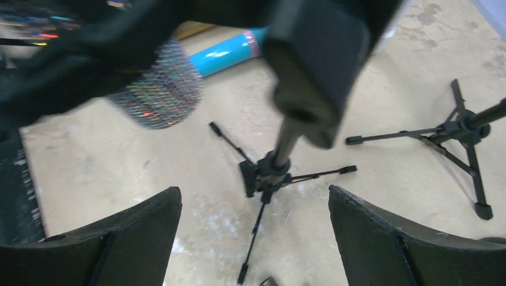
**Question:** To push the stand seen at column 466, row 129 off the nearer of the photo's left and right edges, which side of it do I poke, right or left? Format: JSON
**Answer:** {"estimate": "left"}

**Question:** Would turning the camera right swing it away from or toward the stand seen at column 466, row 129? Format: JSON
**Answer:** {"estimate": "toward"}

